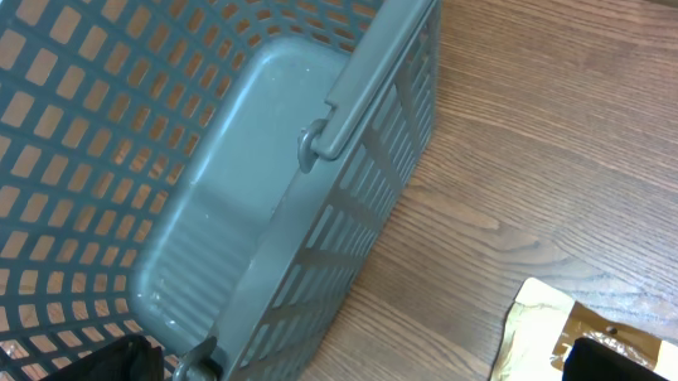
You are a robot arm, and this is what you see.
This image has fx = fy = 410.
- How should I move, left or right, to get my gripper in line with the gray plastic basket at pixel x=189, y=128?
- left
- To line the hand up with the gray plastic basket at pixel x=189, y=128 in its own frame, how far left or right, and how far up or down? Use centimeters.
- 17.5 cm to the left, 3.6 cm down
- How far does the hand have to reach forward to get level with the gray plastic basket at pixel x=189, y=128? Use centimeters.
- 36.3 cm
